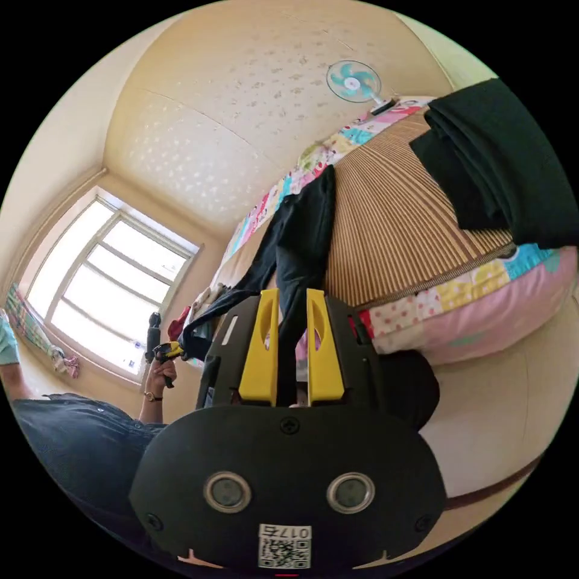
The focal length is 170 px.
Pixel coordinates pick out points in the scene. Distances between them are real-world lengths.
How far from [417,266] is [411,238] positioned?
0.064 metres

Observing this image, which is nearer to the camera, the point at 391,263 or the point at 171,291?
the point at 391,263

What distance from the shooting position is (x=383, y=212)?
1.091 ft

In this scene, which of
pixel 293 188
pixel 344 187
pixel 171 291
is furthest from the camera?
pixel 171 291

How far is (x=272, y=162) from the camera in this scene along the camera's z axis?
4.386ft

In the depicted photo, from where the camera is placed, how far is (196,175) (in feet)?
4.761

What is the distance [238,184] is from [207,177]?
378 millimetres

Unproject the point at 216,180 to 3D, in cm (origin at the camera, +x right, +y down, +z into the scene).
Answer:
(-80.1, -124.7, 151.6)

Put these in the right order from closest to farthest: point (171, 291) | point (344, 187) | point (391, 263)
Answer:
point (391, 263), point (344, 187), point (171, 291)

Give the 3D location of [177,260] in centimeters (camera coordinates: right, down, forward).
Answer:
(-153.6, -44.9, 198.3)

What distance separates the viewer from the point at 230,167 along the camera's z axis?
1388 mm

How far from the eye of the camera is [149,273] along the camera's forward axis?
1.645m

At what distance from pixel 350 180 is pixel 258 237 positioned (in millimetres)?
659

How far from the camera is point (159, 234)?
1.819 meters

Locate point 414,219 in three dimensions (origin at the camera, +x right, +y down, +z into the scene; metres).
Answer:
(0.246, -0.145, 0.259)

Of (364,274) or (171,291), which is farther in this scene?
(171,291)

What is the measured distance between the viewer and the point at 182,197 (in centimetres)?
168.2

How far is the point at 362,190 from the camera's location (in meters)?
0.432

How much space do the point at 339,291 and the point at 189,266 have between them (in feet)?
6.735

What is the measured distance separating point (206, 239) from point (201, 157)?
1090 mm

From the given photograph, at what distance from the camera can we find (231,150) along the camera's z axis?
123.4 centimetres

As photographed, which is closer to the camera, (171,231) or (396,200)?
(396,200)

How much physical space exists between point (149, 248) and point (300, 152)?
213.8 centimetres
